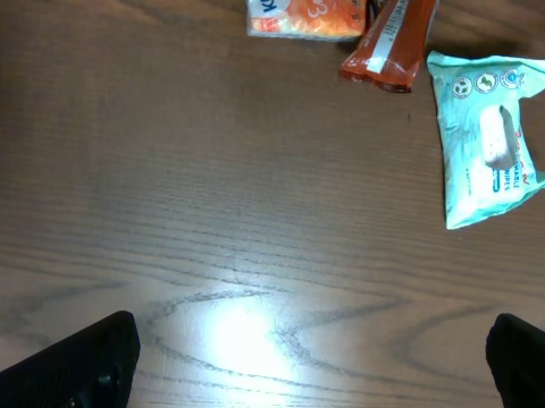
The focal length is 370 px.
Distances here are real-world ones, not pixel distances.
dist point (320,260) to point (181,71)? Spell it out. seventeen centimetres
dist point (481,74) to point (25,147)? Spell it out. thirty-one centimetres
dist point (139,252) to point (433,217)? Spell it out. twenty-two centimetres
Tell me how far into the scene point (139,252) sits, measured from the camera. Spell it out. twenty-eight centimetres
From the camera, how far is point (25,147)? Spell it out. twenty-six centimetres
